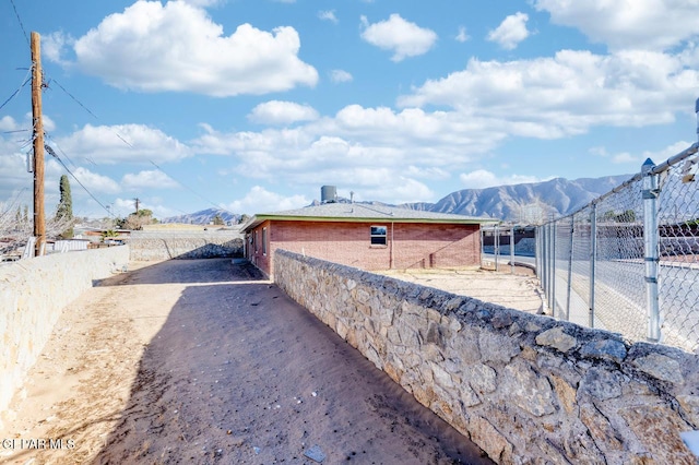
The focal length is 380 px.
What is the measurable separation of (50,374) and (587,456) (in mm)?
6450

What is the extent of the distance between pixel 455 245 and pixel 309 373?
17.4 meters

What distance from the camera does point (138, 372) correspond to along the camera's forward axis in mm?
5512

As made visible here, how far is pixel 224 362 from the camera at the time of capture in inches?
231

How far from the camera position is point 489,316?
3027mm

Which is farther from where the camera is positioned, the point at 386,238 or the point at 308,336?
the point at 386,238

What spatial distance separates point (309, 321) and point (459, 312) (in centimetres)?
458

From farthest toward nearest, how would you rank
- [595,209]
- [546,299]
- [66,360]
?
[546,299] → [66,360] → [595,209]

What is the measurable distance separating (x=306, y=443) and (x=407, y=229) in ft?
55.8

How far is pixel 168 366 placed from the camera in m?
5.75

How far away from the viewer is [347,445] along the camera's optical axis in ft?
11.5

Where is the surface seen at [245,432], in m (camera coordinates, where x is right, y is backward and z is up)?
(-1.04, -3.85, -2.01)

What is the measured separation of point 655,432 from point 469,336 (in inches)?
55.7

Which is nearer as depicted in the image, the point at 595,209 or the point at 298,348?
the point at 595,209

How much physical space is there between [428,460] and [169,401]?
311cm

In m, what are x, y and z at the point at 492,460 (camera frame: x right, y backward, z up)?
(1.10, -2.97, -1.76)

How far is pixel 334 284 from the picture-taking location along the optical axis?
6.60 m

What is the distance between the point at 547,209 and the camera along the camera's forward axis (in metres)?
78.3

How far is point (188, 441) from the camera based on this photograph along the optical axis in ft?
12.2

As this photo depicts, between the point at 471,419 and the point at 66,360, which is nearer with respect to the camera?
the point at 471,419

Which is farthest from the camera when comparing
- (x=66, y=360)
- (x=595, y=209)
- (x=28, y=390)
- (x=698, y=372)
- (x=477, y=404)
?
(x=66, y=360)

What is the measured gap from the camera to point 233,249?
100 ft

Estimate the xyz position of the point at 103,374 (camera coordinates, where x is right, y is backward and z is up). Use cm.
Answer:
(-350, -546, -202)
